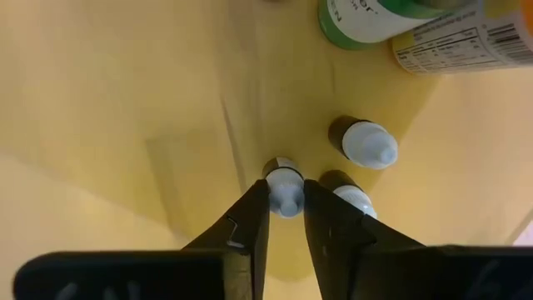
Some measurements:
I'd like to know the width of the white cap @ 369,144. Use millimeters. 21 mm
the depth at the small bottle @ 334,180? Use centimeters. 13.0 cm
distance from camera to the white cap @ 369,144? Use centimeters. 9.6 cm
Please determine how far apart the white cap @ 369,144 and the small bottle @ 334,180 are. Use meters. 0.038 m
